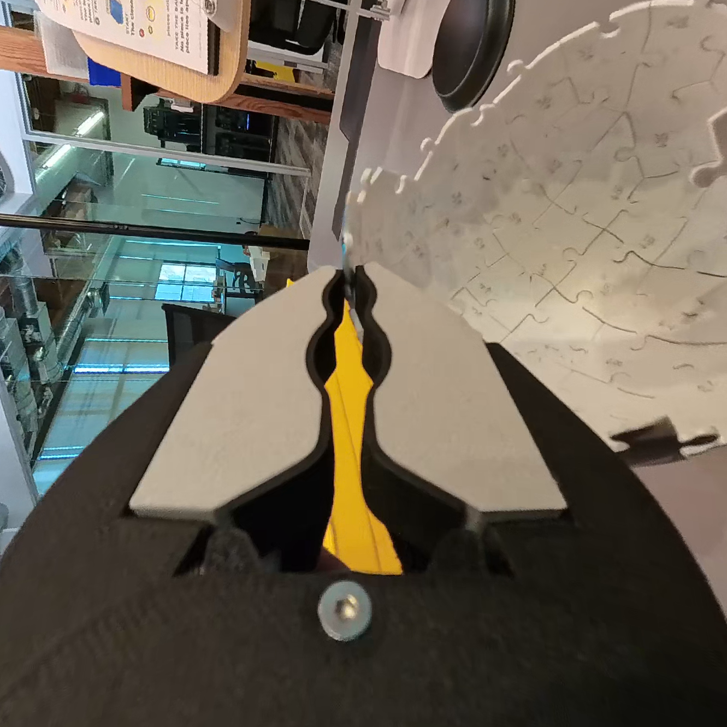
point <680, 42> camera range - 12.0 cm
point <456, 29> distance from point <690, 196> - 22.1 cm
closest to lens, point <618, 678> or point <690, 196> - Point <618, 678>
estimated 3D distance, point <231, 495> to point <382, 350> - 4.3 cm
